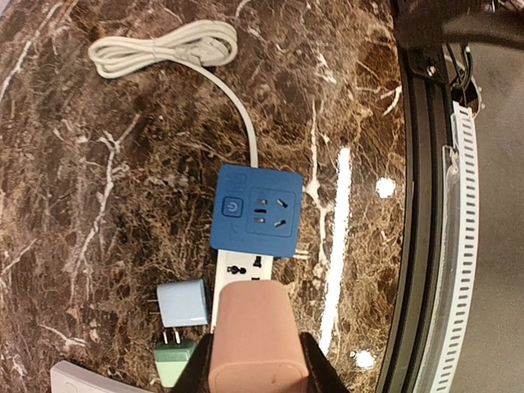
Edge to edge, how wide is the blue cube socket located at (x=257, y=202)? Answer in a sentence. The blue cube socket located at (x=257, y=202) measures 5.8 centimetres across.
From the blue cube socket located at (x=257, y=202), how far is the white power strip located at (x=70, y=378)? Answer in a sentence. The 3D distance between the blue cube socket located at (x=257, y=202) and the white power strip located at (x=70, y=378) comes to 28.3 centimetres.
